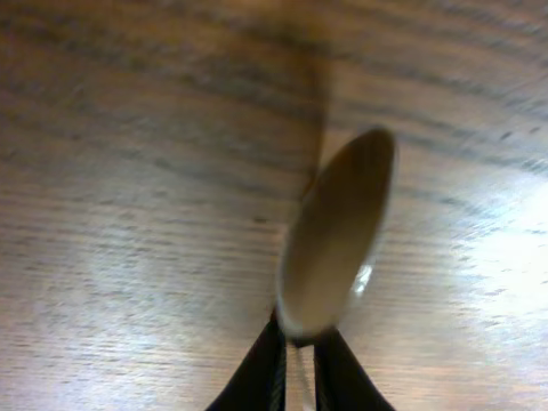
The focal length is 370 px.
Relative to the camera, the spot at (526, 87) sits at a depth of 0.058 m.
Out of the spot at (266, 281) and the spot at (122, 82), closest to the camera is the spot at (122, 82).
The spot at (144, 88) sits 0.063 m from the camera.
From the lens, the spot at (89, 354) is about 0.106 m away.
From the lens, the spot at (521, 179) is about 0.067 m away.
